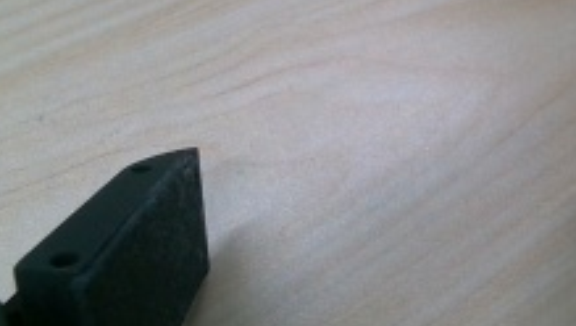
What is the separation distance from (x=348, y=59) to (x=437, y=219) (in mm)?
41

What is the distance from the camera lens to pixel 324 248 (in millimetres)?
104

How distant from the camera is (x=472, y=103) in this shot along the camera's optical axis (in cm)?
11.4

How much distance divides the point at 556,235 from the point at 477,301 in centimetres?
2.0

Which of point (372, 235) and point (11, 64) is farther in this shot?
point (11, 64)

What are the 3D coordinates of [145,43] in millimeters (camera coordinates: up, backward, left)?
(27, -133, 31)

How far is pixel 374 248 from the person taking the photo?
103mm

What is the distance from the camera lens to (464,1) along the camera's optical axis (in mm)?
127

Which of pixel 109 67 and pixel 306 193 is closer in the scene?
pixel 306 193

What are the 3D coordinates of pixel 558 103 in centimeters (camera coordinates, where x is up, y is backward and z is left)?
(1.2, -11.1, -5.6)

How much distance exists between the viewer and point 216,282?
4.12 inches

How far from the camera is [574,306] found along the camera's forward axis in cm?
9.2

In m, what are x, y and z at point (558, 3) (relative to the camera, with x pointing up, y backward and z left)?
(0.037, -0.123, -0.062)

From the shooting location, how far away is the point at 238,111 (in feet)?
0.398

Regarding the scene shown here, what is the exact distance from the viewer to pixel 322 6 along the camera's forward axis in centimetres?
13.2

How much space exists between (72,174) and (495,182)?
0.083 m

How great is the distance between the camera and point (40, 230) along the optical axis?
115 mm

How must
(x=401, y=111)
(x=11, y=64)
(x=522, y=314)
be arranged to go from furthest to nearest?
(x=11, y=64) → (x=401, y=111) → (x=522, y=314)

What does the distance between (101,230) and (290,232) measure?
42 millimetres

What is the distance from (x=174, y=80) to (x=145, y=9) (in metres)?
0.023

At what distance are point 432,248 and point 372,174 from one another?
0.019m

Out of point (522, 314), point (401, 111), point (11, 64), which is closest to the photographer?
point (522, 314)

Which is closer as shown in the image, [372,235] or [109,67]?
[372,235]
